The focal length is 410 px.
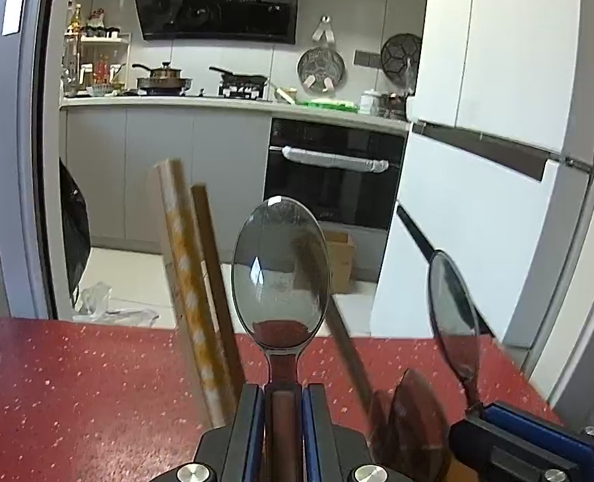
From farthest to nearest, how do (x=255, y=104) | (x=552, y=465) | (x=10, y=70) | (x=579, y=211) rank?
(x=255, y=104) → (x=579, y=211) → (x=10, y=70) → (x=552, y=465)

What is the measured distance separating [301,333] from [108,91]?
211.0 centimetres

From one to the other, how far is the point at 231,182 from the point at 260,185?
0.424 ft

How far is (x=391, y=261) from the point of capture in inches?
51.33

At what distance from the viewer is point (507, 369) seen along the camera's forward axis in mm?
425

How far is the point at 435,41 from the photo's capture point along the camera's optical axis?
1.022 m

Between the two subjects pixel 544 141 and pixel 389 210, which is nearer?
pixel 544 141

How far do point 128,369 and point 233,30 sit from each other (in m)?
2.122

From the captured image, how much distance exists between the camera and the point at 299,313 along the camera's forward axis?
12.9 centimetres

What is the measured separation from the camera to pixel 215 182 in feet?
5.985

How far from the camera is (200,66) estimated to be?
208.8cm

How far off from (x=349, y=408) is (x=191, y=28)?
2.238m

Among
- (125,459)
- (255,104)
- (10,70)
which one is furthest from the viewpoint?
(255,104)

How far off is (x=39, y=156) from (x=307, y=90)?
1913mm

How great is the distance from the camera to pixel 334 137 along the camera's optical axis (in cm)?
173.8

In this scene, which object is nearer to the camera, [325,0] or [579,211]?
[579,211]

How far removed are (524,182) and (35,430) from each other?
2.132 ft

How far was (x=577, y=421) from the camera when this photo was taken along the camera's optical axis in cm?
37.9

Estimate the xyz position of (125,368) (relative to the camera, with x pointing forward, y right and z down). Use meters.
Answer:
(0.354, -0.166, 0.119)

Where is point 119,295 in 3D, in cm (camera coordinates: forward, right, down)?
(155.1, -72.9, 20.9)

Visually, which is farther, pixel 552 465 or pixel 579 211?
pixel 579 211

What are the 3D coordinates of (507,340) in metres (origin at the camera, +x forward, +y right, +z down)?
(0.517, 0.304, 0.134)

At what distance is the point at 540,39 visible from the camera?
18.51 inches
